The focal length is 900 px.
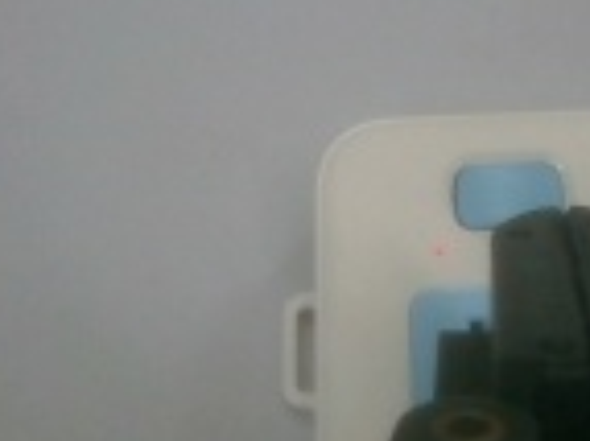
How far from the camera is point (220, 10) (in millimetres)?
203

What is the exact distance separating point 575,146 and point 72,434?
106mm

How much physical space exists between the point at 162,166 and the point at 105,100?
0.066 feet

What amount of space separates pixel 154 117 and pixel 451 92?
6.2 cm

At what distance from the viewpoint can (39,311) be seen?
187 millimetres

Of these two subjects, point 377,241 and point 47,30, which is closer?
point 377,241

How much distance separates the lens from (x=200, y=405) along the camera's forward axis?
176 millimetres

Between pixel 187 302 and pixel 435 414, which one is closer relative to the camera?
pixel 435 414

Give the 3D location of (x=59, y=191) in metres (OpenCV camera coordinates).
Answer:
(-0.046, -0.006, 0.194)

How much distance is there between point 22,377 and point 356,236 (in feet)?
0.24

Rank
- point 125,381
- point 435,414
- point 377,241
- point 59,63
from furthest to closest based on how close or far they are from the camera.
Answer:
1. point 59,63
2. point 125,381
3. point 377,241
4. point 435,414

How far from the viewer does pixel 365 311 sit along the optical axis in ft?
0.48

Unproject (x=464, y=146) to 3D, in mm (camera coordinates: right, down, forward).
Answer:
(29, -13, 152)

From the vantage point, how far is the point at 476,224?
14.7 centimetres

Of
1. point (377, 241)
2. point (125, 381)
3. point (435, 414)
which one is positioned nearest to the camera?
point (435, 414)

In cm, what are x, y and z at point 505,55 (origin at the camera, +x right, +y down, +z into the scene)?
(4.5, -3.6, 18.9)

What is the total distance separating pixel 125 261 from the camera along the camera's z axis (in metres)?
0.19

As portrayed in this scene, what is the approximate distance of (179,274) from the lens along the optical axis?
0.606 feet

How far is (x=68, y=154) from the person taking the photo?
0.20m

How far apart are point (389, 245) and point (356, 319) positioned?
1.3cm

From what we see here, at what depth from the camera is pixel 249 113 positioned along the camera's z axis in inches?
7.63

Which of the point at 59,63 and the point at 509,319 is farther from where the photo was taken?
the point at 59,63
